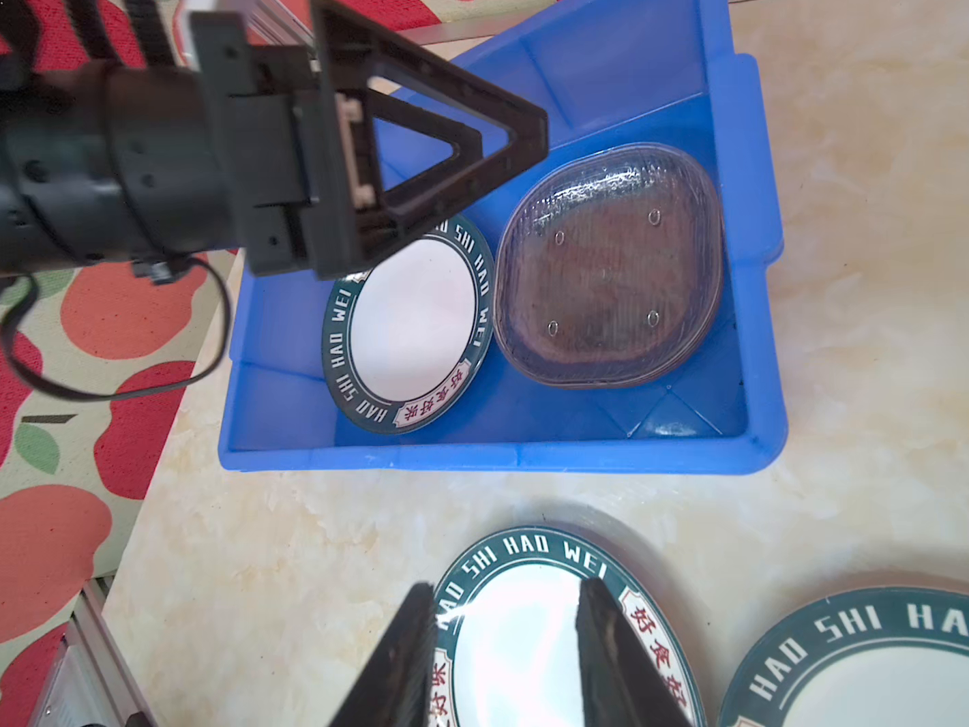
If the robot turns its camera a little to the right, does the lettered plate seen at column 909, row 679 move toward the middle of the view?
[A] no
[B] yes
[B] yes
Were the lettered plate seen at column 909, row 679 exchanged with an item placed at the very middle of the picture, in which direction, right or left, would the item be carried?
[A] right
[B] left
[A] right
